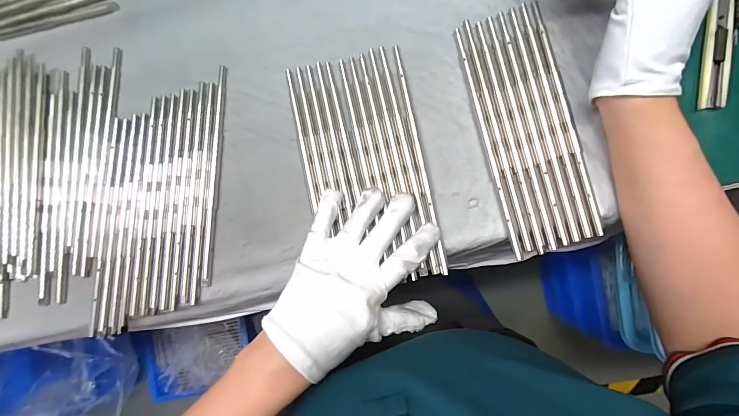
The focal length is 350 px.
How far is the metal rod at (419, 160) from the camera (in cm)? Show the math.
Opposite edges: (393, 50), (442, 274)
Physical size ≈ 20.9 cm
Size in the image = √((442 - 393)² + (274 - 50)²) = 229 px
Depth = focal length × physical size / size in the image = 350 × 20.9 / 229 = 31.9 cm
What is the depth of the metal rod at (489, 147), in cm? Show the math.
Opposite edges: (458, 29), (521, 260)
Physical size ≈ 21.5 cm
Size in the image = √((521 - 458)² + (260 - 29)²) = 239 px
Depth = focal length × physical size / size in the image = 350 × 21.5 / 239 = 31.5 cm
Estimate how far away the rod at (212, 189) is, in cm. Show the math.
Opposite edges: (222, 65), (204, 286)
Physical size ≈ 21.5 cm
Size in the image = √((222 - 204)² + (286 - 65)²) = 222 px
Depth = focal length × physical size / size in the image = 350 × 21.5 / 222 = 33.9 cm
